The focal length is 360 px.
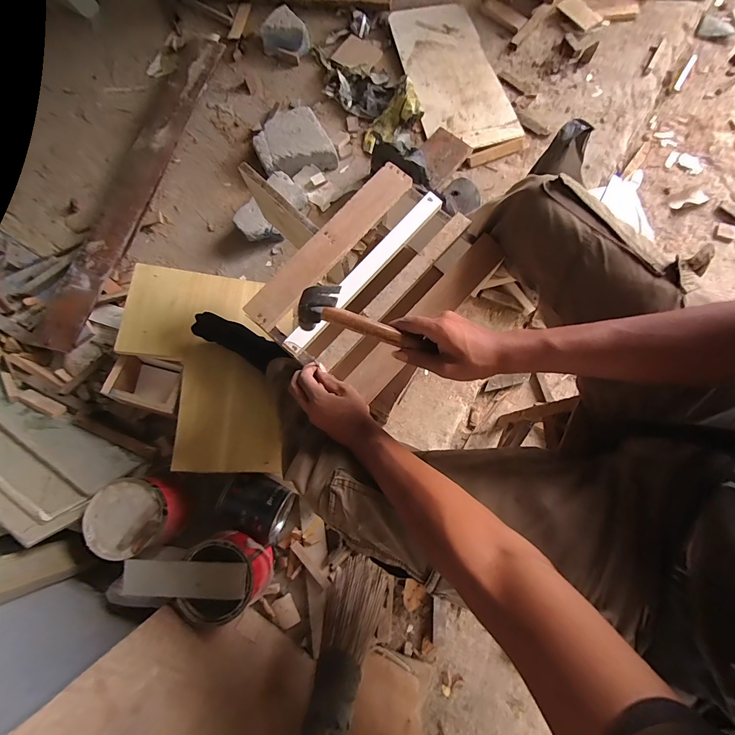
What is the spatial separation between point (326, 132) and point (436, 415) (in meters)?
0.862

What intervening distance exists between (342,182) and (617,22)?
0.994 metres

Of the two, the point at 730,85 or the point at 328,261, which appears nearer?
the point at 328,261

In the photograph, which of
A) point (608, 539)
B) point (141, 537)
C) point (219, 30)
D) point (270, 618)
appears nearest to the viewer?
point (608, 539)

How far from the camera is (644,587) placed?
13.58 inches

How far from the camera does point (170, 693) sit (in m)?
0.561

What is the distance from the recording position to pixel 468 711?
0.796 metres

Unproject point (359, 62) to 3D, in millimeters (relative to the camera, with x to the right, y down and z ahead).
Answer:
(-25, -941, 1118)

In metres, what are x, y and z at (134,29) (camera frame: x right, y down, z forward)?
(-0.791, -1.149, 1.229)

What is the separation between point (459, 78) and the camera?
1103mm

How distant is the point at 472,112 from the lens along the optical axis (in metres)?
1.075

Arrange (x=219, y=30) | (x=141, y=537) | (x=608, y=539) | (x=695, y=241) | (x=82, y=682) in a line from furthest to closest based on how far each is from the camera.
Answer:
(x=219, y=30) → (x=695, y=241) → (x=141, y=537) → (x=82, y=682) → (x=608, y=539)

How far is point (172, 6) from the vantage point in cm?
123.2

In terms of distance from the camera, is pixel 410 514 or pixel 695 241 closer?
pixel 410 514

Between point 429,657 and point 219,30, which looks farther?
point 219,30

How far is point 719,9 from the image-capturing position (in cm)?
114.4

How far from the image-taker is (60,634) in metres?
0.624

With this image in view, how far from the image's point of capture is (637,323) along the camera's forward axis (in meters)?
0.361

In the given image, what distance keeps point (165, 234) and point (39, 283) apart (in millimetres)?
364

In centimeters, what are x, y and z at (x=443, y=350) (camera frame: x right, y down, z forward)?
(8.7, -1.9, 41.3)

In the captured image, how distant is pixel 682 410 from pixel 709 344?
10.6 centimetres

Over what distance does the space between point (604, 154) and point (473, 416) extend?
85.2cm
